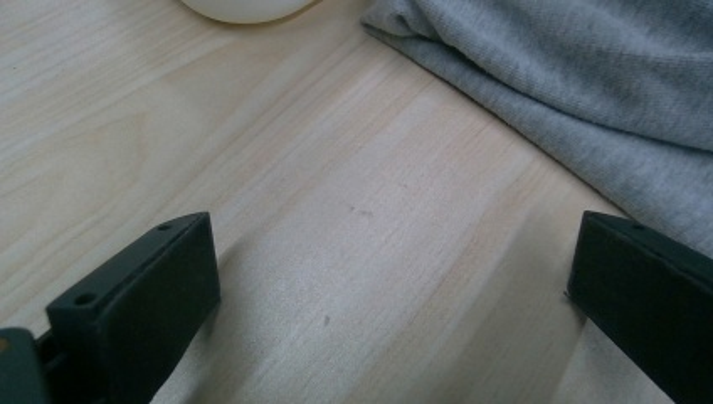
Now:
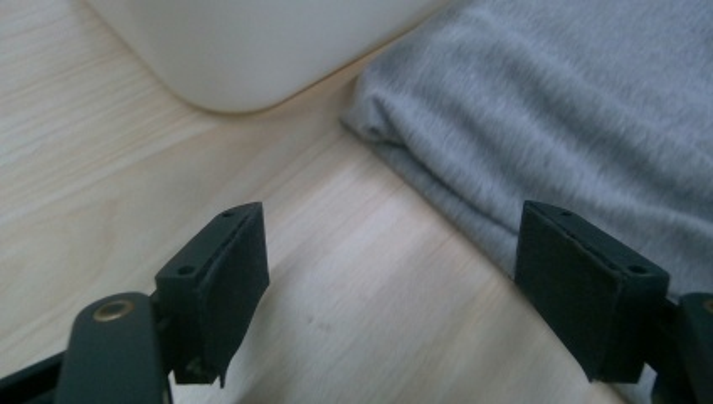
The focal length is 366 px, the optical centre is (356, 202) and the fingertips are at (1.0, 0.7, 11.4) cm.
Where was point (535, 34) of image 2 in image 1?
out of view
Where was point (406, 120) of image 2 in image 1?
[433, 3]
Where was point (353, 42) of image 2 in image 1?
out of view
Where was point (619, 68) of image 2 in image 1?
out of view
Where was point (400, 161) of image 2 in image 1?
[429, 54]
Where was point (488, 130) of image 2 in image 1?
[523, 3]
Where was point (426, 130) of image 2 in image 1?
[455, 12]
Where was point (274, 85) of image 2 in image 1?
out of view
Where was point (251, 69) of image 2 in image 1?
out of view
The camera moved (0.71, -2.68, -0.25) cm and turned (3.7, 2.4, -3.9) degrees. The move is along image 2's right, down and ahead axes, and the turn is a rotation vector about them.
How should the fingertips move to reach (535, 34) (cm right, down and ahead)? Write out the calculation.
Match in image 1: out of view, so can't triangulate
Estimated depth: about 13.7 cm
Right of the camera = (x - centre x) * depth / focal length = (535 - 356) * 13.7 / 366 = 6.7 cm
Down from the camera = (y - centre y) * depth / focal length = (34 - 202) * 13.7 / 366 = -6.3 cm
From the fingertips = (right, down, depth) - fingertips = (6.7, -6.3, 13.7) - (1.0, 0.7, 11.4) = (5.7, -7.0, 2.3) cm
Would closing now pinch that exact spot? no
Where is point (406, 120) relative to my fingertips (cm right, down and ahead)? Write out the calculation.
Match in image 1: (433, 3)
Lens distortion: small
With the camera's turn undone = (433, 3) rotated by (-3.7, -2.4, 3.9) degrees = (427, 39)
Disparity in y = 39 - 120 = -81 px
Pixels from centre = 39 - 202 = -163 px
Depth = (focal length * move down - pixels from centre * move ahead) / disparity = (366 * (-2.68) - (-163) * (-0.25)) / (-81) = (-980.88 - 40.75) / (-81) = -1021.63 / (-81) = 12.6 cm
Right of the camera = (x - centre x) * depth / focal length = (406 - 356) * 12.6 / 366 = 1.7 cm
Down from the camera = (y - centre y) * depth / focal length = (120 - 202) * 12.6 / 366 = -2.8 cm
From the fingertips = (right, down, depth) - fingertips = (1.7, -2.8, 12.6) - (1.0, 0.7, 11.4) = (0.7, -3.5, 1.2) cm
Would closing now pinch that exact spot? no
